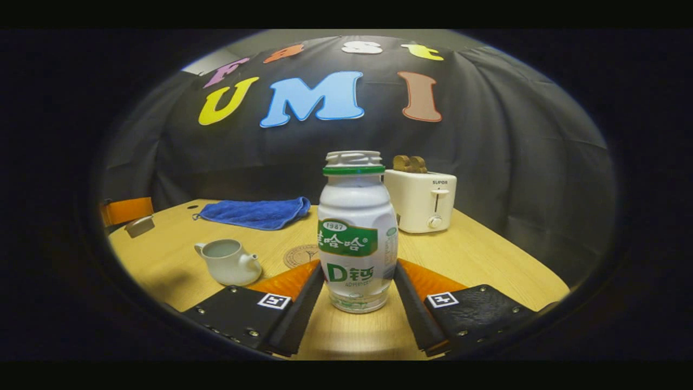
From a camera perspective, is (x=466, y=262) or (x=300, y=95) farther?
(x=300, y=95)

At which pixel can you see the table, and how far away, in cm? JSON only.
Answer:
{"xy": [476, 260], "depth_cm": 23.5}

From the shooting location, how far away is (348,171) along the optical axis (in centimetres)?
10.2

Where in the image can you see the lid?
(139,225)

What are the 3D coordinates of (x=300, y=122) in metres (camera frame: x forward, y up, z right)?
(0.520, 0.348, -0.142)

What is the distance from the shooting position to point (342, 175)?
104 millimetres

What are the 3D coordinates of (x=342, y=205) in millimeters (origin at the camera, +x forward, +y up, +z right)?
(105, 5, 0)

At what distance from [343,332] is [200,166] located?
3.047 feet

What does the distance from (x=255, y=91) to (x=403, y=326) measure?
858mm

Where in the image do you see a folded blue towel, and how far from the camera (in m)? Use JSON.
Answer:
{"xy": [254, 212], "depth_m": 0.449}

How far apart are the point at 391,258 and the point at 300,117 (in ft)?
1.93

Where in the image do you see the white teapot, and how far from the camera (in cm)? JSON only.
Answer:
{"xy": [227, 262], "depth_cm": 16.1}

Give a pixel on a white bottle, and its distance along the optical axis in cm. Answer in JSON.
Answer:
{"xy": [356, 227], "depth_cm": 10.6}

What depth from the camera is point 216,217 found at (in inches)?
17.55

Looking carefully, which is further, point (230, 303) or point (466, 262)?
point (466, 262)

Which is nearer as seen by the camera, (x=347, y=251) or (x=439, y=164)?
(x=347, y=251)

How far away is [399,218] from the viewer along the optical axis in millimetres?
392

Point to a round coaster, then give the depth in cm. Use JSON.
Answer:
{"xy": [301, 254], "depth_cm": 28.7}

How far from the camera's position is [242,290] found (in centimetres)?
7.8

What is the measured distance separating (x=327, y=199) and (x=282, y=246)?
9.64 inches

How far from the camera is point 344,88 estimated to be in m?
0.46

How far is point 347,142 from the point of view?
534mm

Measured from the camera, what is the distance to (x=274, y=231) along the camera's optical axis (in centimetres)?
38.6
